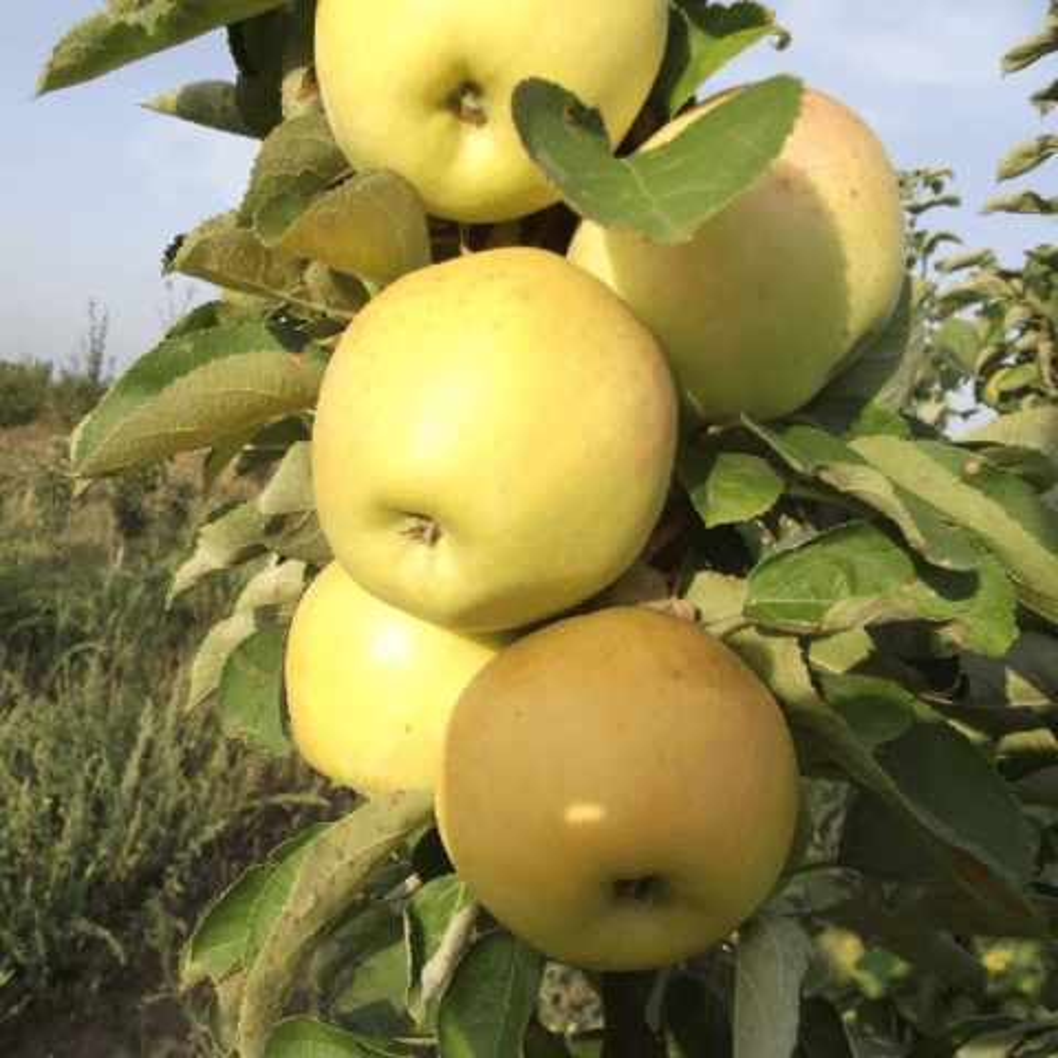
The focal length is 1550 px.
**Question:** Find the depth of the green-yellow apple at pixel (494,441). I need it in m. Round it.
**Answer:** Approximately 0.31 m.

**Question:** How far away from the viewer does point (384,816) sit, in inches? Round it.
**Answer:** Approximately 14 in.

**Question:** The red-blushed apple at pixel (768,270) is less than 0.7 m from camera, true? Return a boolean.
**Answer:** True

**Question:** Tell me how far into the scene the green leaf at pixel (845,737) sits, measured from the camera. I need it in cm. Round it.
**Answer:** Approximately 33 cm.

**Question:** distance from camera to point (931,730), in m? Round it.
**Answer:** Approximately 0.36 m.

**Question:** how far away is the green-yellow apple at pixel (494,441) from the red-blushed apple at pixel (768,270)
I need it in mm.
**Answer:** Approximately 78 mm.

